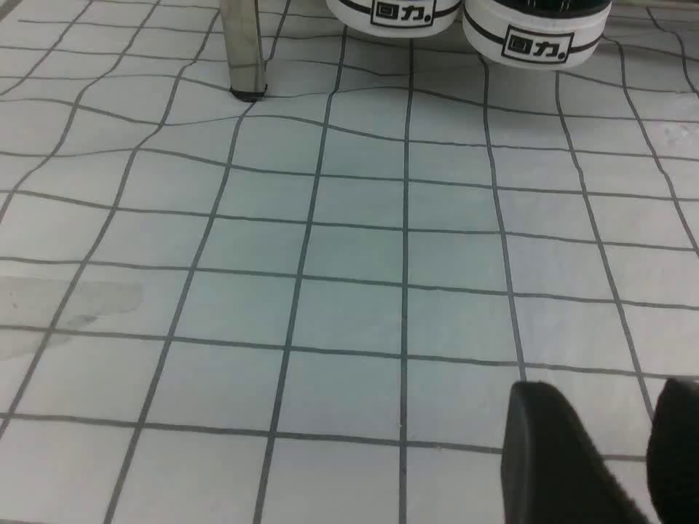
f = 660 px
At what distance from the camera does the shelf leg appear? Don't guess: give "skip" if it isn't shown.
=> 391 millimetres.
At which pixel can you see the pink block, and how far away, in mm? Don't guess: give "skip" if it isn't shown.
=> skip
